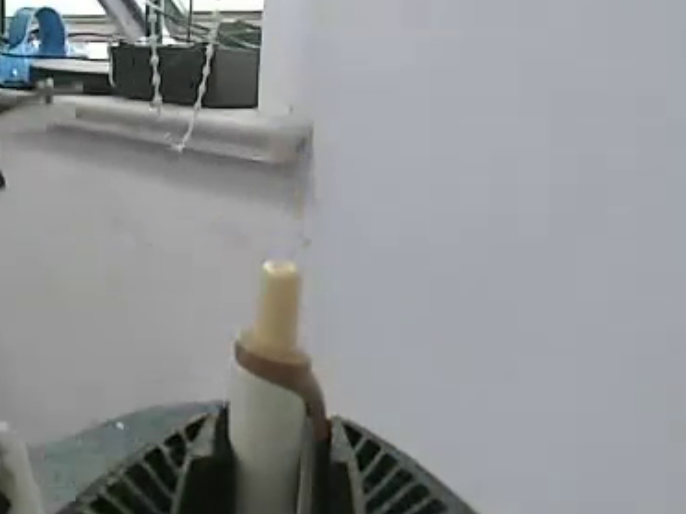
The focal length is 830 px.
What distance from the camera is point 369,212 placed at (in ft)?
1.961

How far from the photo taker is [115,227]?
851 millimetres

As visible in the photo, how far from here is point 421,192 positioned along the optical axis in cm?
56.2

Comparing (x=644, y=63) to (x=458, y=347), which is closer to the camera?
(x=644, y=63)

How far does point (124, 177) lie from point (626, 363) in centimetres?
54.0

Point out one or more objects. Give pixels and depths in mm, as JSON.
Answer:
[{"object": "pen", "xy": [262, 450], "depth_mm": 119}]

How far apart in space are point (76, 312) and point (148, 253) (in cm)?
17.0

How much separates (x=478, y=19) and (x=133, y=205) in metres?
0.429

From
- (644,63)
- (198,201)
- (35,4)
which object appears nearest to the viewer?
(644,63)

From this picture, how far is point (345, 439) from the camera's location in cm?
11.8

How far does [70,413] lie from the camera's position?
95.3cm

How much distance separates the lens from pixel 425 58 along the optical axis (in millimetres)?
551

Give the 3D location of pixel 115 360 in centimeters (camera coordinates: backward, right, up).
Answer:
(-87.2, -24.0, -10.9)

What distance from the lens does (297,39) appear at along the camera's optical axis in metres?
0.636

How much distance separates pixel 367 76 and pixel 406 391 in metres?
0.224

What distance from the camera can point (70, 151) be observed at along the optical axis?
0.904m

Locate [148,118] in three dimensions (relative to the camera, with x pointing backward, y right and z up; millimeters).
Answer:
(-740, -173, 123)

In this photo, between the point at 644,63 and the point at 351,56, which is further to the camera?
the point at 351,56
